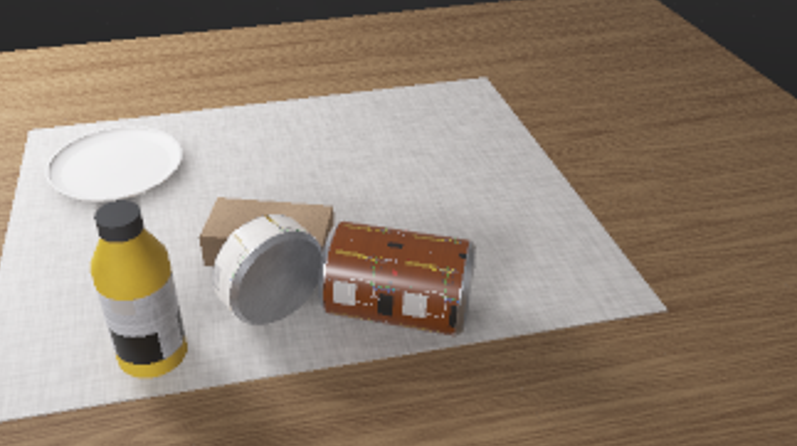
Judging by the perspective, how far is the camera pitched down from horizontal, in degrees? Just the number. 38
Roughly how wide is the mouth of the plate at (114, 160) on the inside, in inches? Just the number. 5.2
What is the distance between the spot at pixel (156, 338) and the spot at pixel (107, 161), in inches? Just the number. 12.3
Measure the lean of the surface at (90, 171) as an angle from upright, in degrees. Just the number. 90
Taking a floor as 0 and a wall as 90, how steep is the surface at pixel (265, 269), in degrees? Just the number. 89
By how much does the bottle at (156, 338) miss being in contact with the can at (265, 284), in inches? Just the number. 1.2
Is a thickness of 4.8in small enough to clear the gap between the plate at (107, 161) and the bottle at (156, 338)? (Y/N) Y.
